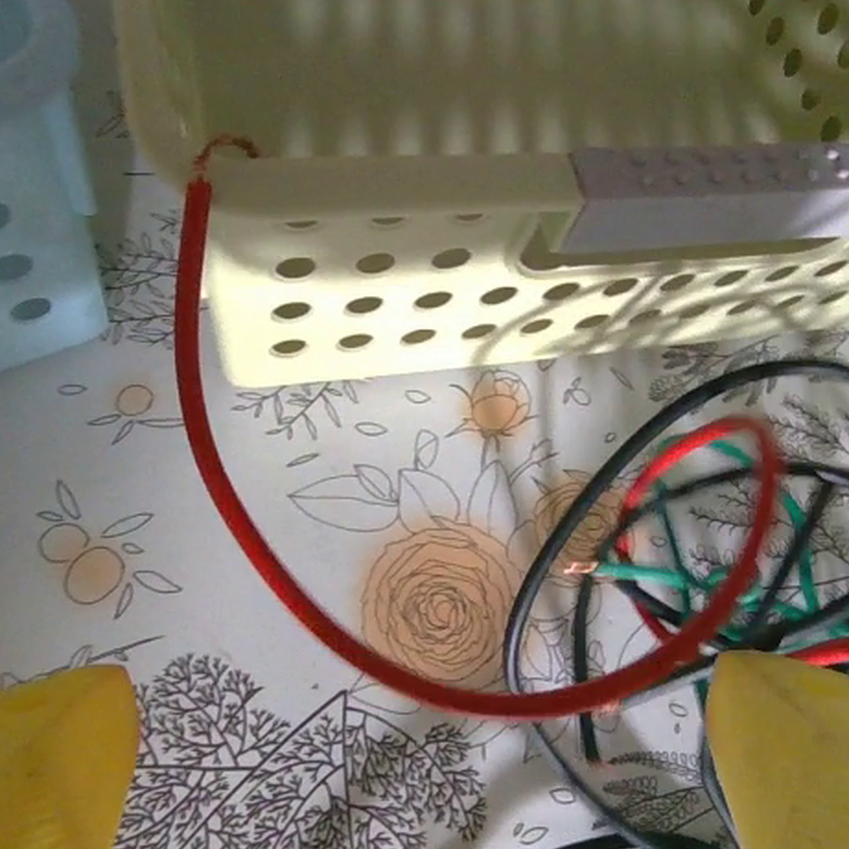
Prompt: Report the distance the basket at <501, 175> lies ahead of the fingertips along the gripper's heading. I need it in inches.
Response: Something like 1.7 in.

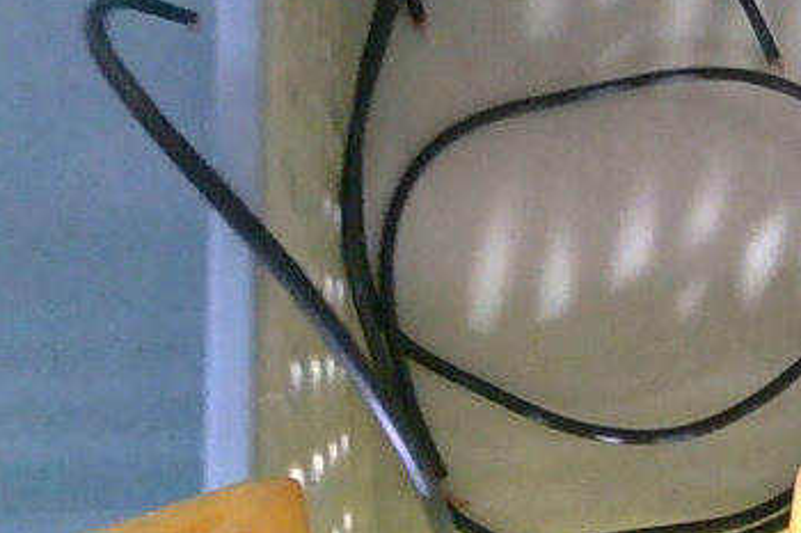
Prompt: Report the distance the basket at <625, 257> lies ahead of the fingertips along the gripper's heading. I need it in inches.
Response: Something like 4.3 in.

